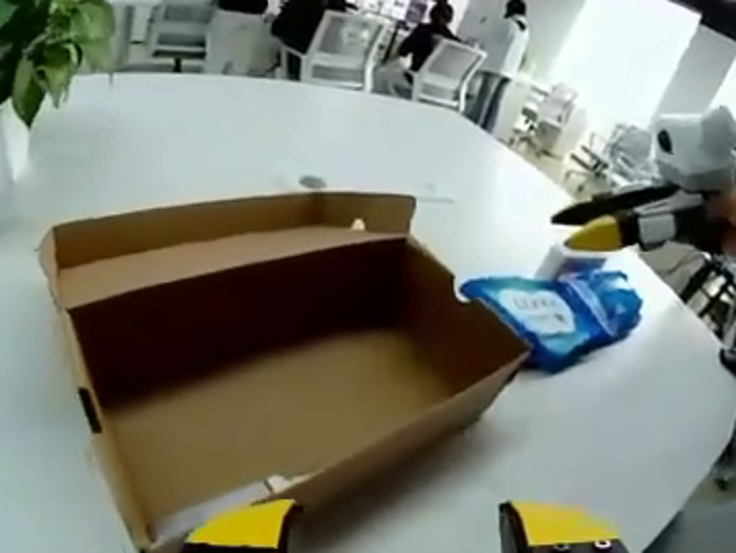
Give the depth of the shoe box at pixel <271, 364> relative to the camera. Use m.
0.34 m
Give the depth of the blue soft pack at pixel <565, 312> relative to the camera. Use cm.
48 cm
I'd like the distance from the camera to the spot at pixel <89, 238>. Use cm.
34 cm
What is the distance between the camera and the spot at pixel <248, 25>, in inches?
98 in
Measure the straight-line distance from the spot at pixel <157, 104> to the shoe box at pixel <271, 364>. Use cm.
65 cm
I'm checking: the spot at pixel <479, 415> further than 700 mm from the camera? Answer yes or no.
no
